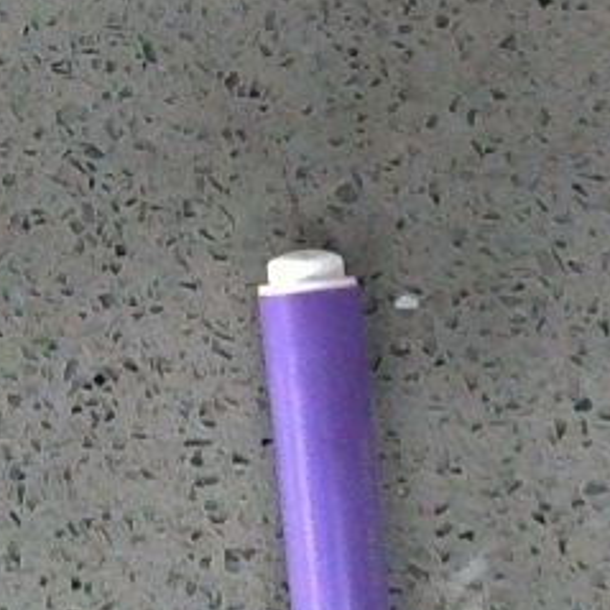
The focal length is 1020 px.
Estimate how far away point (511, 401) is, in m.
0.161
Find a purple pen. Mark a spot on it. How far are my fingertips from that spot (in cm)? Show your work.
Where the fingertips would meet: pixel (374, 464), depth ≈ 10.2 cm
Purple pen: pixel (312, 310), depth ≈ 15.4 cm
Ahead = object depth - fingertip depth = 15.4 - 10.2 = 5.2 cm
Right of the fingertips ≈ -0.5 cm
Down from the fingertips ≈ -1.2 cm
Straight-line distance = √(ahead² + right² + down²) = √(5.2² + (-0.5)² + (-1.2)²) = 5.4 cm
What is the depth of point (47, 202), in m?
0.170
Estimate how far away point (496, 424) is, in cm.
16.1
